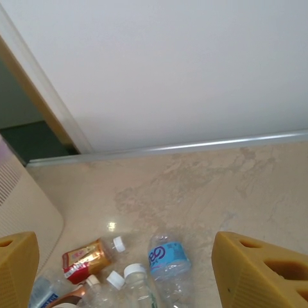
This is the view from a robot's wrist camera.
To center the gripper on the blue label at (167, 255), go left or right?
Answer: right
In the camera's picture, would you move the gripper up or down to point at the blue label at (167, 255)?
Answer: down
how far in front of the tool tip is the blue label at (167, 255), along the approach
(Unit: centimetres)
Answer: ~24.7 centimetres
